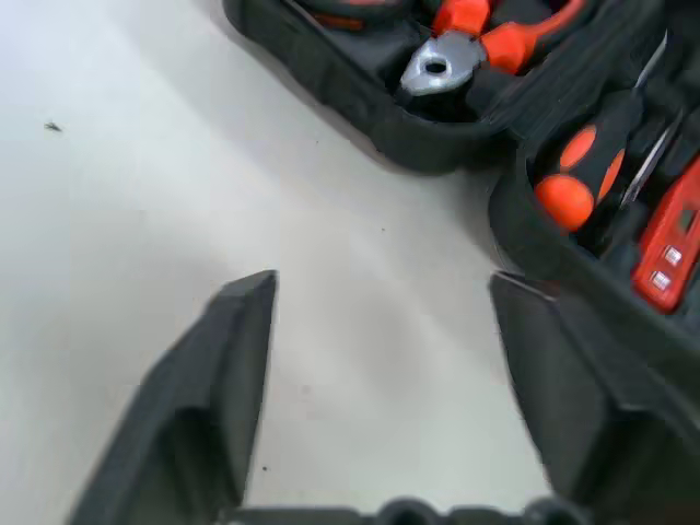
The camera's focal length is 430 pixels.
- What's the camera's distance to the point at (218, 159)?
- 15.0 cm.
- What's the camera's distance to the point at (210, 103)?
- 16.0 cm.
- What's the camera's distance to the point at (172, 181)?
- 14.3 cm.
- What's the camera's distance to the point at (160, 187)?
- 14.0 cm.
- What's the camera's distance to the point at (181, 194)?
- 14.1 cm.
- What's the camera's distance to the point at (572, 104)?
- 17.2 cm.
